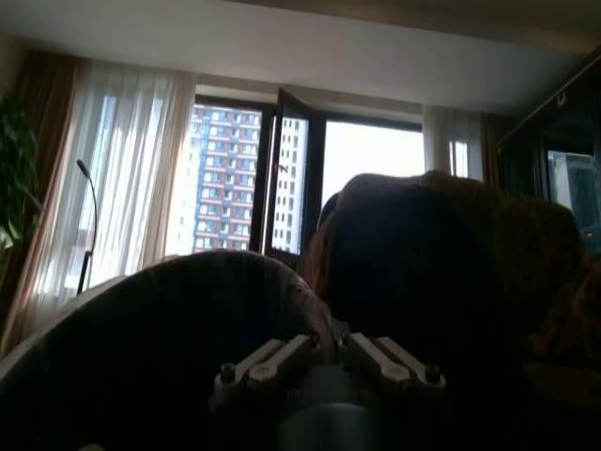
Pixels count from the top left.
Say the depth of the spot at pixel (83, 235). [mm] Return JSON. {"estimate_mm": 2895}
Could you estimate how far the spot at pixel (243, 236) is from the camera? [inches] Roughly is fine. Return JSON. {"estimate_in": 125}
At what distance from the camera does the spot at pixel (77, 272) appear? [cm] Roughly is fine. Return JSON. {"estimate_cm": 283}
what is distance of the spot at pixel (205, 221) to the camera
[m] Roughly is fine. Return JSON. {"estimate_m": 3.16}
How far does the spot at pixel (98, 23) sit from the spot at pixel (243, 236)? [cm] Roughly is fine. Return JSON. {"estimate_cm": 189}
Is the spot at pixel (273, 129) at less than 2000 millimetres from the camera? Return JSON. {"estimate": false}
